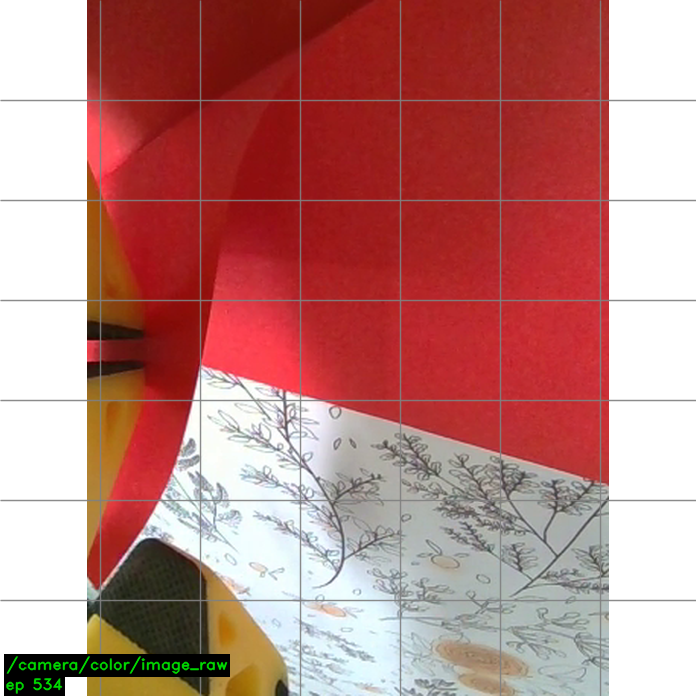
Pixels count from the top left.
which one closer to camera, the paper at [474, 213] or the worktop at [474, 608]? The paper
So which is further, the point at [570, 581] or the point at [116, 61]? The point at [570, 581]
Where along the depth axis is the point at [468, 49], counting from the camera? 7.0 cm
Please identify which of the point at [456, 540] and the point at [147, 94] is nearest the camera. The point at [147, 94]
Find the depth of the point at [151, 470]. 10.8 cm
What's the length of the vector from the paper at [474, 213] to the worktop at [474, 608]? 16.8 cm
